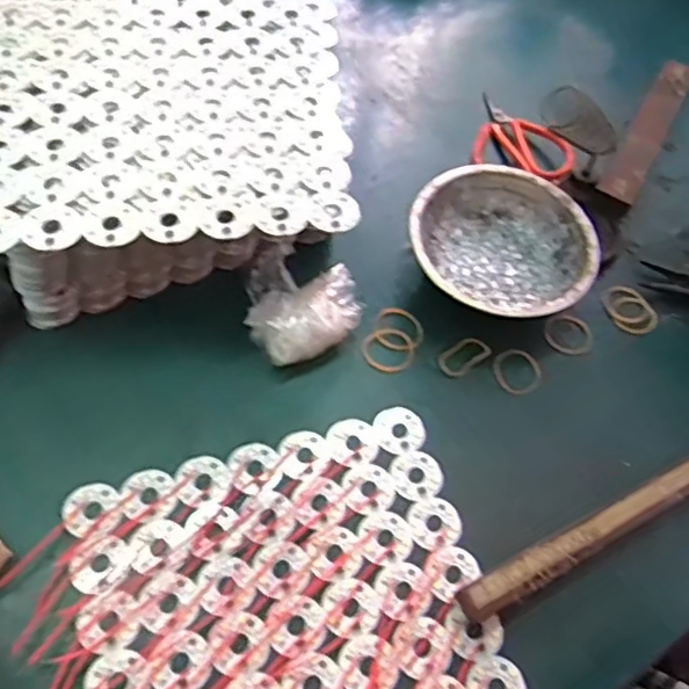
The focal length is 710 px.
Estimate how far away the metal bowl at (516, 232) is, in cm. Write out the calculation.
Edges: (410, 240), (598, 240)
Actual span ≈ 13.2 cm
Span in pixels = 598 − 410 = 188 px
Distance from the camera = focal length × actual span / span in pixels = 710 × 13.2 / 188 = 49.9 cm
